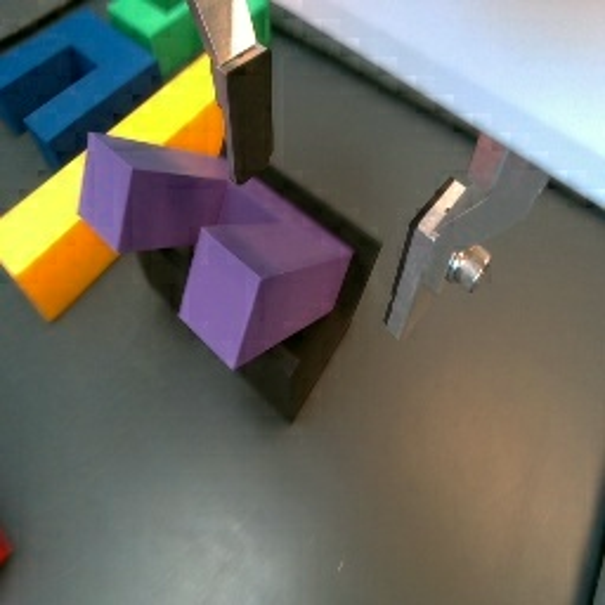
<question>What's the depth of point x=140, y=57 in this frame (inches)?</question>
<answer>about 11.7 in</answer>
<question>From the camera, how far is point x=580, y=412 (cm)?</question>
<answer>about 20.9 cm</answer>
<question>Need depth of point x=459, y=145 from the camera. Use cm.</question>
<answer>about 30.3 cm</answer>
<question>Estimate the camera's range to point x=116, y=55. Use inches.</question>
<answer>about 11.8 in</answer>
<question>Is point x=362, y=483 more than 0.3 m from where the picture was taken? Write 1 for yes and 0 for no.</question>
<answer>0</answer>
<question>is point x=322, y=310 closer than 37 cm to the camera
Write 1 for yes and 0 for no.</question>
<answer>1</answer>
